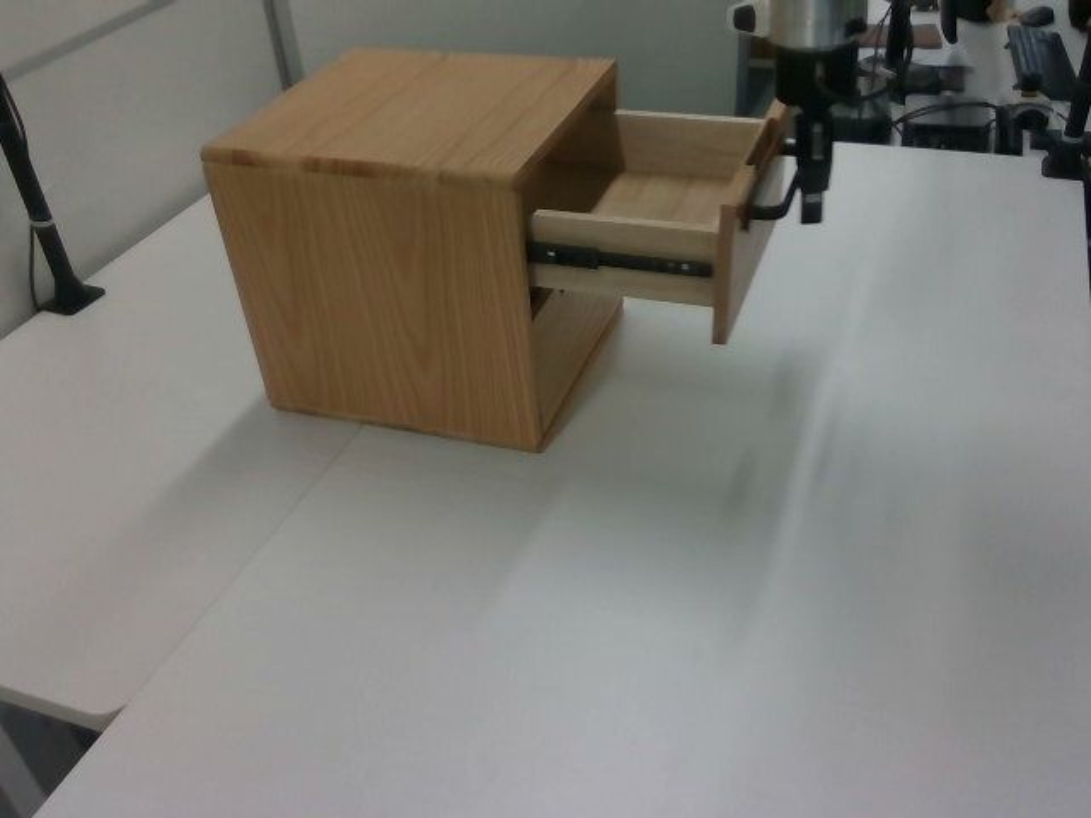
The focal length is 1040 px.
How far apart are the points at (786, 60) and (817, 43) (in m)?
0.04
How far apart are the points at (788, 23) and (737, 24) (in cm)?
7.9
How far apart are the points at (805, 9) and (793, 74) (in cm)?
6.1
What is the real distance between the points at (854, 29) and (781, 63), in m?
0.07
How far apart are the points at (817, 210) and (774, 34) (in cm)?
18.2
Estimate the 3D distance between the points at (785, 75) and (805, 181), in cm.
10.0
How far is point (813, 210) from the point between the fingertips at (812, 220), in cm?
2.2
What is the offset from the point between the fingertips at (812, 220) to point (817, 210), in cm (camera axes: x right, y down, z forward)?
0.0, -0.6, -2.1
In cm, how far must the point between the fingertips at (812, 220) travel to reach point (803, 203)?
2.4
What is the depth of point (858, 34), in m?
0.92
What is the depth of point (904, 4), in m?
0.82
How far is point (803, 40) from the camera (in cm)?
91.9
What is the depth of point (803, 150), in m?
1.00
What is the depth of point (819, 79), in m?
0.94
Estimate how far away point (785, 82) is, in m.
0.96
